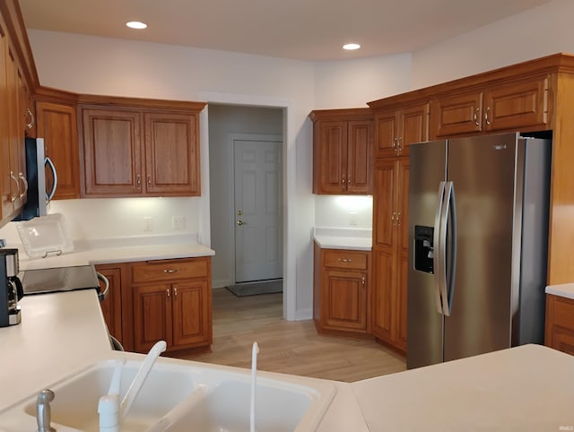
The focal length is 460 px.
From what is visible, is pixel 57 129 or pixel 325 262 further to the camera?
pixel 325 262

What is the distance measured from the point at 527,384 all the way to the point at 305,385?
61cm

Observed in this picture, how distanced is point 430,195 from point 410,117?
2.63 ft

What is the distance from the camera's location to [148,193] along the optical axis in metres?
3.88

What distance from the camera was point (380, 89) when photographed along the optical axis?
14.9 feet

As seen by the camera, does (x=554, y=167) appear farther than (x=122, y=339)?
No

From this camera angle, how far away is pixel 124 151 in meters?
3.77

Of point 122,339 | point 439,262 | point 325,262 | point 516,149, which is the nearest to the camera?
point 516,149

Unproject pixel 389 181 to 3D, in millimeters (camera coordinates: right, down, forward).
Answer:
(870, -293, 3865)

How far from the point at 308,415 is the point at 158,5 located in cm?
299

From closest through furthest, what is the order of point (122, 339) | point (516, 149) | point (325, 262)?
point (516, 149) < point (122, 339) < point (325, 262)

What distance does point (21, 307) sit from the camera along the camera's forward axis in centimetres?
218

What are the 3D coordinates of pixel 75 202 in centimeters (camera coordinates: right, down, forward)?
(-180, -12, 388)

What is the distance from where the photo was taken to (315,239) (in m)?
4.65

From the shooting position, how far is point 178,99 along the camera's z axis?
4145 millimetres

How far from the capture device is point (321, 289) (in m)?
4.39

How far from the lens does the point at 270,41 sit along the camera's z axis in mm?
3982

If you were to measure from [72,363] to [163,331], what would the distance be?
2344 mm

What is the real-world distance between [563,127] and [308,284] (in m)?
2.94

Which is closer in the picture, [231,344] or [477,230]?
[477,230]

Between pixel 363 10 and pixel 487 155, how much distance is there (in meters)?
1.40

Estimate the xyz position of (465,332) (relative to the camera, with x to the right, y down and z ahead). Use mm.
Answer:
(1133, 741, 2887)

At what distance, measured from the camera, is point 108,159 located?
12.2 feet
